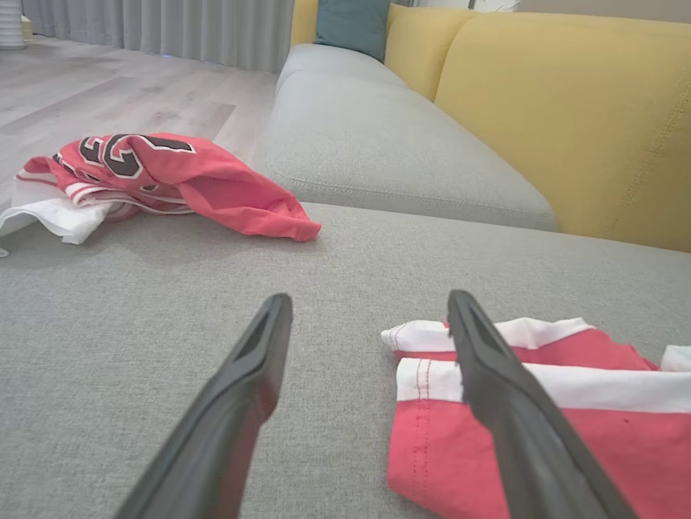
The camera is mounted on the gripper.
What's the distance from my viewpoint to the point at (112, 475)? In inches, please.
7.0 inches.
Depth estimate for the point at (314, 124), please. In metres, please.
0.803 metres.
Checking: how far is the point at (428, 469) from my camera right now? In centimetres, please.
17.6 centimetres.
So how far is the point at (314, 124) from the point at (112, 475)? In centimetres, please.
72.8 centimetres.
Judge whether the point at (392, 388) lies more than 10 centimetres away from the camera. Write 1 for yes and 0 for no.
1
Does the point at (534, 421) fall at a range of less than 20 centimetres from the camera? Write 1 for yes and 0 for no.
1
